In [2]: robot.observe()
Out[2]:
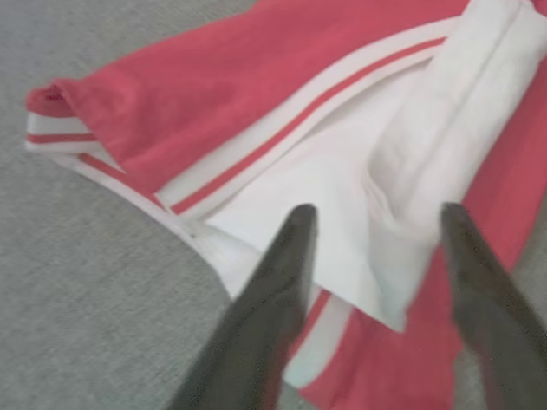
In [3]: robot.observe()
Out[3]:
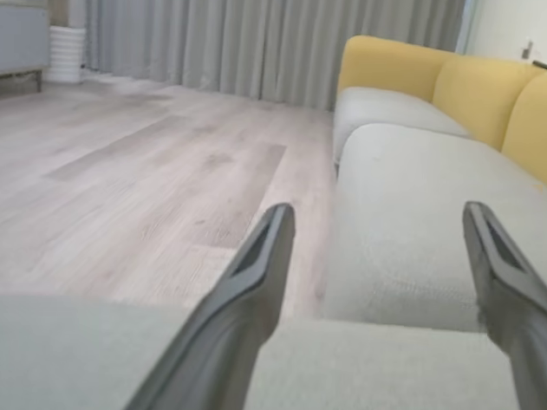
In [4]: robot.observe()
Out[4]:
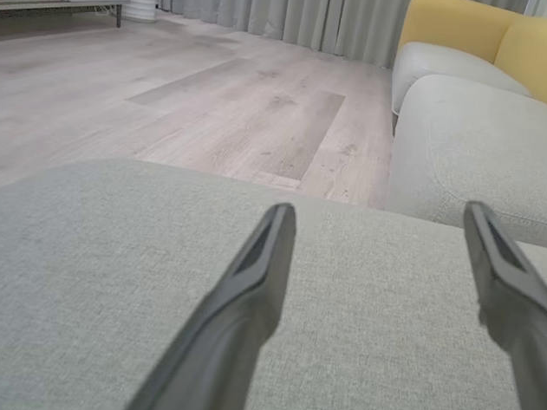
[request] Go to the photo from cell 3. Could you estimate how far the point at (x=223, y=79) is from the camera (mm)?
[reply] About 3636 millimeters.
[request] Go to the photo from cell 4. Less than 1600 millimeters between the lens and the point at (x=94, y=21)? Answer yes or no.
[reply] No.
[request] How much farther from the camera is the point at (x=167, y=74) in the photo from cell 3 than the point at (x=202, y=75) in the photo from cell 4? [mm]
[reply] 1524 millimeters.
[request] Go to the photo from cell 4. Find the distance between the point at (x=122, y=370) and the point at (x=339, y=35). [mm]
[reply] About 3618 millimeters.
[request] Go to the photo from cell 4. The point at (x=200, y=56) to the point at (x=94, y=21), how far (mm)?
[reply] About 815 millimeters.
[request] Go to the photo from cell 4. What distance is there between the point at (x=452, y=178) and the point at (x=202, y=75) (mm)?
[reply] About 1767 millimeters.
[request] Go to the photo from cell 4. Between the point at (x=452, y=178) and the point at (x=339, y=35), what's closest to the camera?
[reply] The point at (x=452, y=178).
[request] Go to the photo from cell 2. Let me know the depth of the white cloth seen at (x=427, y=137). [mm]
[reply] About 131 millimeters.
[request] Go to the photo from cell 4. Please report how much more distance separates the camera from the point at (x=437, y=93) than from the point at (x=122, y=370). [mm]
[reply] About 894 millimeters.
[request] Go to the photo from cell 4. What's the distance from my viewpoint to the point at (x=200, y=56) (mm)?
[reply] About 2528 millimeters.
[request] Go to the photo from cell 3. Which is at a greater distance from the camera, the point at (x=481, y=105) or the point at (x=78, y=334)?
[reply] The point at (x=481, y=105).
